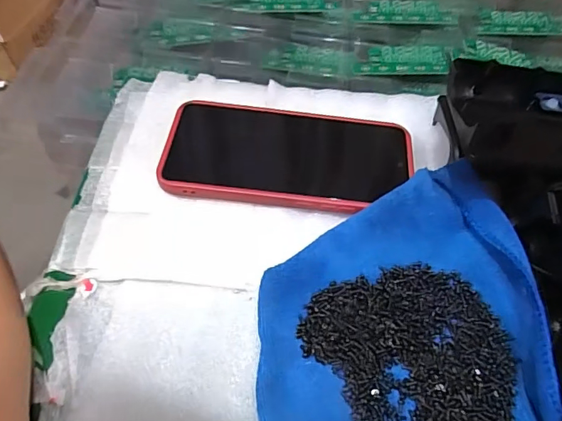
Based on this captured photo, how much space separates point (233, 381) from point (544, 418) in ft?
0.496

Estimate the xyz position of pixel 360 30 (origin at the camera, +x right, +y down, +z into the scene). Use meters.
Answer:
(0.104, -0.234, 0.593)

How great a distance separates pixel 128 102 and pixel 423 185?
0.222 metres

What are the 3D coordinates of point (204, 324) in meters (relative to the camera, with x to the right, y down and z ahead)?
(-0.041, 0.062, 0.255)

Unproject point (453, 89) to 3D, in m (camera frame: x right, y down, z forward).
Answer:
(0.100, -0.070, 0.260)

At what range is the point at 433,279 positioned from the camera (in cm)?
26.5

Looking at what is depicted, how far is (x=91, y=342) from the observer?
0.250 meters

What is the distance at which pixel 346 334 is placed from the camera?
0.241 metres

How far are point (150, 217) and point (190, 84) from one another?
11.9 centimetres

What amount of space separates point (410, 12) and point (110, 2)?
388 millimetres

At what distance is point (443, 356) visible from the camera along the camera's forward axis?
0.238 m

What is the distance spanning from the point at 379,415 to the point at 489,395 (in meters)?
0.056

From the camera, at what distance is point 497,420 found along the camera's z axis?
218 mm

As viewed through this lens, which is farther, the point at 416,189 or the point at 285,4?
the point at 285,4

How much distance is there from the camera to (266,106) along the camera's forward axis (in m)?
0.342

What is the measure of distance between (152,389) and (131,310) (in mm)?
46

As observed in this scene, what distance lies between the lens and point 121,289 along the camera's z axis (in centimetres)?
26.7

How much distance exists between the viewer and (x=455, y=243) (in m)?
0.274

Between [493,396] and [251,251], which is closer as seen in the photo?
[493,396]

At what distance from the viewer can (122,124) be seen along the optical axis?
13.36 inches

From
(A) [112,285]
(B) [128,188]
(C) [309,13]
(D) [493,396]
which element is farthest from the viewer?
(C) [309,13]

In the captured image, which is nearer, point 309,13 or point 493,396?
point 493,396

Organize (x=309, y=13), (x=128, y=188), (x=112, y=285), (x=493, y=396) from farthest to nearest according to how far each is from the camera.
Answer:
(x=309, y=13) → (x=128, y=188) → (x=112, y=285) → (x=493, y=396)
